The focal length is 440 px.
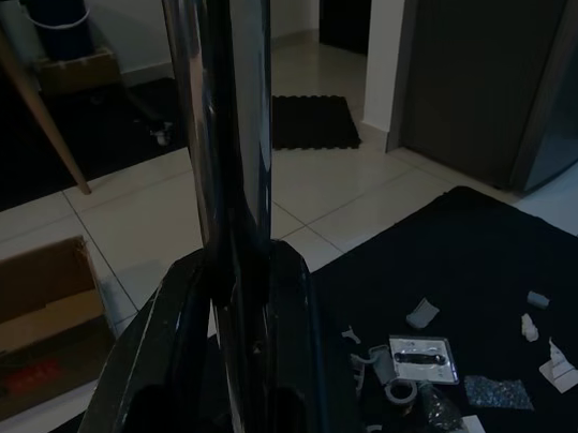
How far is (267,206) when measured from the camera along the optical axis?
3.65 inches

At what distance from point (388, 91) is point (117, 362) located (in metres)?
1.518

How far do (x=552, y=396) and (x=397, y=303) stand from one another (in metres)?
0.334

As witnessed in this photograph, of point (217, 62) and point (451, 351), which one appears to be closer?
point (217, 62)

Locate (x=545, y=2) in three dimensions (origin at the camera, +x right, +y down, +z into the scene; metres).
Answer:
(0.622, -0.520, 1.039)

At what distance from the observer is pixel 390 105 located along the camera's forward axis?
1.488m

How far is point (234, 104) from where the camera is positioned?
78mm

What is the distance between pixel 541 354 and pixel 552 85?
677mm

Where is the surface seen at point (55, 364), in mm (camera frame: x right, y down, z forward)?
(-435, 276, 795)

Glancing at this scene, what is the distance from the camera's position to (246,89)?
0.255ft

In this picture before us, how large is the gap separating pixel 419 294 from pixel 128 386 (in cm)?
103.8

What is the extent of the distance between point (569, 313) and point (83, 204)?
1.379 metres

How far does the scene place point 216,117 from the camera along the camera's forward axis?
78 mm

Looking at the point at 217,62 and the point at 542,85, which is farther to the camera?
the point at 542,85

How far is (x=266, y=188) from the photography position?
0.295ft

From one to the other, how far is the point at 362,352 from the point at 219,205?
884 millimetres

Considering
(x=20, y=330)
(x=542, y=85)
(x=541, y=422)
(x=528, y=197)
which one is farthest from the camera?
(x=528, y=197)

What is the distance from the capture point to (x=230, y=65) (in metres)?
0.075

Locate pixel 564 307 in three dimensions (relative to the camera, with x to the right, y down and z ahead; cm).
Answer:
(62.6, 20.5, 99.3)

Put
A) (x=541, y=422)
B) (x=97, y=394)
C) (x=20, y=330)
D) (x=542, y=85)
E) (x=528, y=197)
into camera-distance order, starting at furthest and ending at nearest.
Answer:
(x=528, y=197)
(x=542, y=85)
(x=20, y=330)
(x=541, y=422)
(x=97, y=394)

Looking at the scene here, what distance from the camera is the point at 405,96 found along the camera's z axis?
4.897ft

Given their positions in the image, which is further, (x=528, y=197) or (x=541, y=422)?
(x=528, y=197)

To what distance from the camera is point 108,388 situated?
2.61 inches
